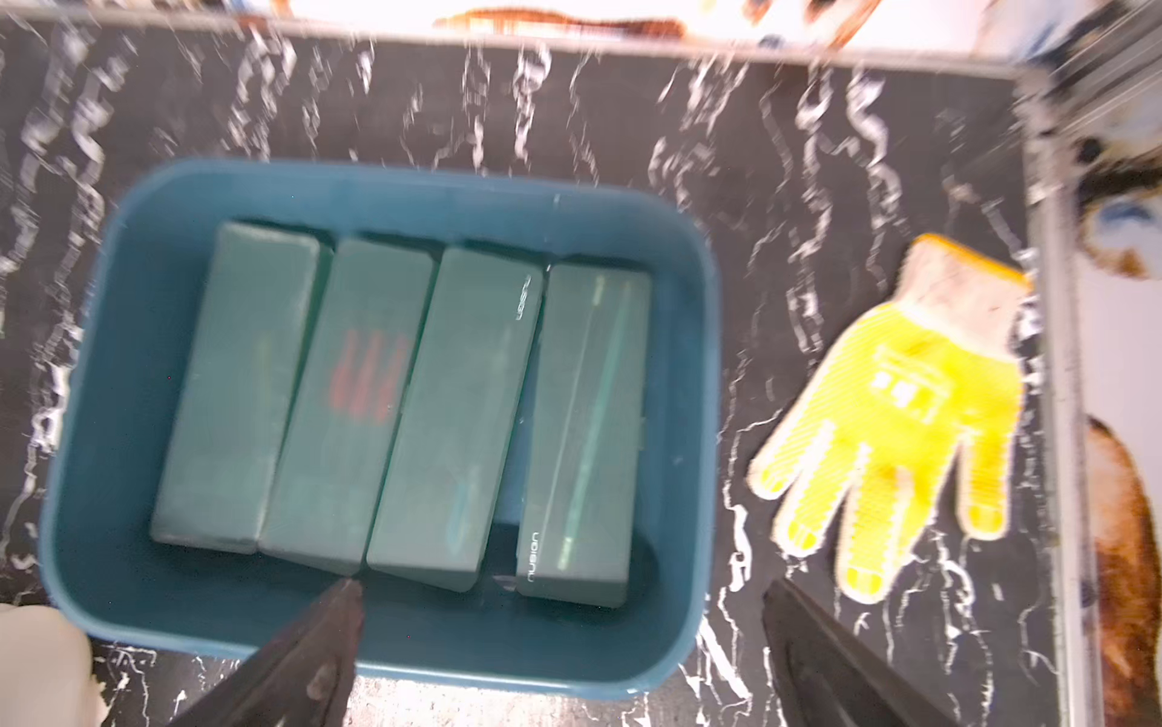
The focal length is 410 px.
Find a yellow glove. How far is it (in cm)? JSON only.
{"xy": [909, 397], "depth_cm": 27.5}
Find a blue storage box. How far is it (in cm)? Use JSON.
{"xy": [139, 592], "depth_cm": 22.4}
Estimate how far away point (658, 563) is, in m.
0.256
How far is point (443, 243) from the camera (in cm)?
27.1
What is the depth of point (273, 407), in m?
0.254
